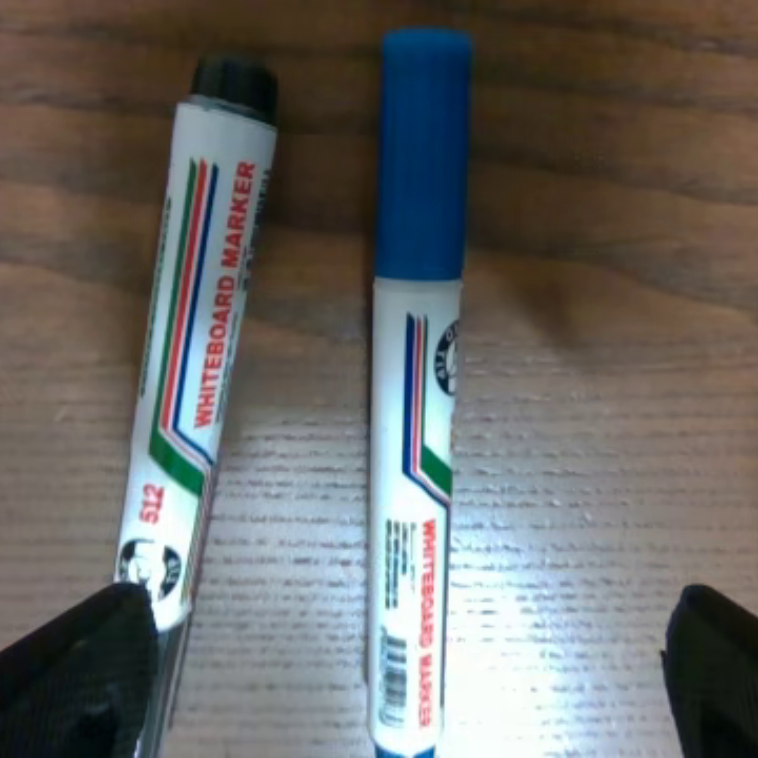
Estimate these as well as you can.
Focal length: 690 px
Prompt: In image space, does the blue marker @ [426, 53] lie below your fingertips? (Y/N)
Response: N

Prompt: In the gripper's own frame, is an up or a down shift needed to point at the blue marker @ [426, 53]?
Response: up

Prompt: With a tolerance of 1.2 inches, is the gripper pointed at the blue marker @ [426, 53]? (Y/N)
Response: N

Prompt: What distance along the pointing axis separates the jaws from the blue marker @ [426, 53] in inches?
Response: 1.8 inches

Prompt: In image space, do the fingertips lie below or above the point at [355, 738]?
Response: above

